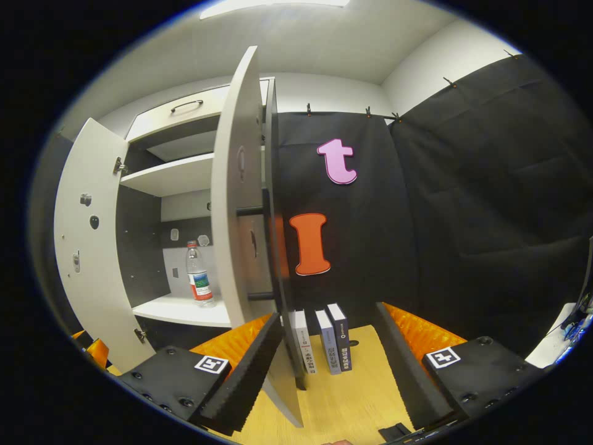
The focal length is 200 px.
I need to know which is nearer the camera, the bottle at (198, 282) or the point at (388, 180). The bottle at (198, 282) is nearer the lens.
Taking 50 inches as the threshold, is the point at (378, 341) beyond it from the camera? No
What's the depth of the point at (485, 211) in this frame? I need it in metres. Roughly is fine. About 0.53 metres.
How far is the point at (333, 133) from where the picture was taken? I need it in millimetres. 1029 millimetres.
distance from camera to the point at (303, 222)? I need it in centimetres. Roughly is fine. The point at (303, 222) sits about 89 centimetres away.
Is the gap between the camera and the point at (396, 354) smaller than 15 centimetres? Yes
